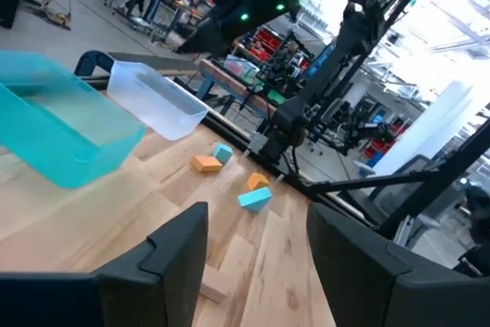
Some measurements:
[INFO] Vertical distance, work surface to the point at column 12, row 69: 4.4 centimeters
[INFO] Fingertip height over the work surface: 19.0 centimeters
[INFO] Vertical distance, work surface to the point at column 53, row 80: 3.8 centimeters
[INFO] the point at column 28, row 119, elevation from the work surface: 5.3 centimeters
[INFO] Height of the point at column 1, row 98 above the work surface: 5.3 centimeters
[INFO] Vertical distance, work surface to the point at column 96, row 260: 0.0 centimeters
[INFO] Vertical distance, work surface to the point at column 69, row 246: 0.0 centimeters
